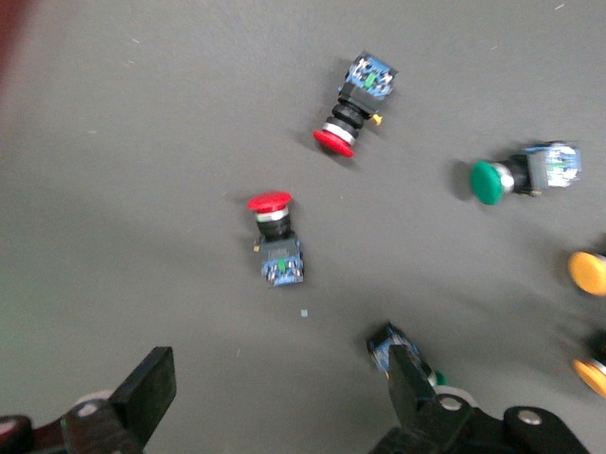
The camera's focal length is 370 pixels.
Query: Because of the yellow button at pixel column 585, row 267, which side of the frame is the safe lane, right or left?
Result: left
Query: On a mirror-reversed display of this view, which side of the yellow button at pixel column 585, row 267 would the red-capped button at pixel column 270, row 202 show up on, right or left?
Result: right
